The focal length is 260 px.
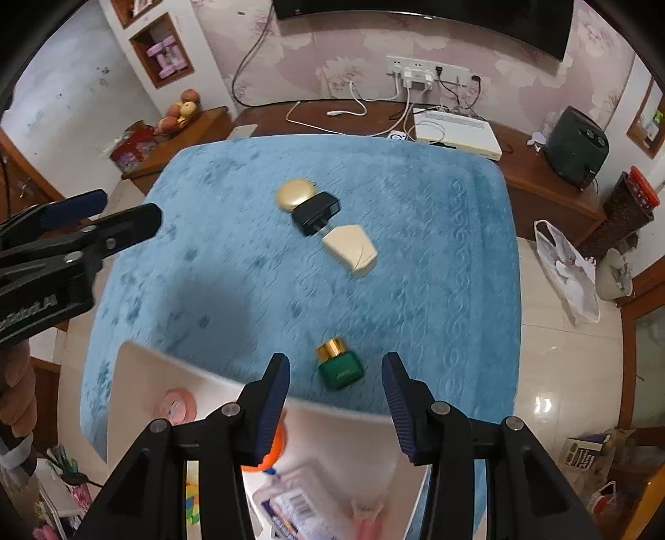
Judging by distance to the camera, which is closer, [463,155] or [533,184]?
[463,155]

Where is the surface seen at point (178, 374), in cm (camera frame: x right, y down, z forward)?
(-19.8, 10.1, 26.6)

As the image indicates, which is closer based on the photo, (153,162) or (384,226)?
(384,226)

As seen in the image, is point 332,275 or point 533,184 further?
point 533,184

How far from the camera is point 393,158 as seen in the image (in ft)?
1.118

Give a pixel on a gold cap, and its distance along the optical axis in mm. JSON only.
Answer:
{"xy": [333, 348], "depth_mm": 234}

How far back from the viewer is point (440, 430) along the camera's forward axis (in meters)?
0.068

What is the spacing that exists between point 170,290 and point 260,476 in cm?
27.2

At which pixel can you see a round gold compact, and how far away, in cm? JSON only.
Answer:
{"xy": [293, 193], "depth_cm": 31.8}

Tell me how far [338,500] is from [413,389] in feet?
0.693

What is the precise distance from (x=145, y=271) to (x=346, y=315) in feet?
1.086

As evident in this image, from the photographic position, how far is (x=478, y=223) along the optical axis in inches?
11.33

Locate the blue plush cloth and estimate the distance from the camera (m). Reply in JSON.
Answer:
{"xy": [437, 233], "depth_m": 0.290}

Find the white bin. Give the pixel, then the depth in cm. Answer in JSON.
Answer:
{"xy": [137, 366], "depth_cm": 22.3}

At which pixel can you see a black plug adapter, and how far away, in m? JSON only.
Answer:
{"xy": [315, 213], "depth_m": 0.294}

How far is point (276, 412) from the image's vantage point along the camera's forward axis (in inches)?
3.47

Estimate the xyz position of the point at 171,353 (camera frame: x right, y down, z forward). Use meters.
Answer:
(-0.215, 0.077, 0.278)

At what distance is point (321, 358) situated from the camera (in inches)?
9.41

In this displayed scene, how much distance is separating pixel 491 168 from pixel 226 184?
0.428 meters

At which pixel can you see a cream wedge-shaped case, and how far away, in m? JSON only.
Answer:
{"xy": [351, 249], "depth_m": 0.270}

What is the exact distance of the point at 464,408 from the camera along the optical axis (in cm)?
22.0

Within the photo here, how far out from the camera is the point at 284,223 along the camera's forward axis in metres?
0.322

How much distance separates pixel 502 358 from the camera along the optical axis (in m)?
0.231
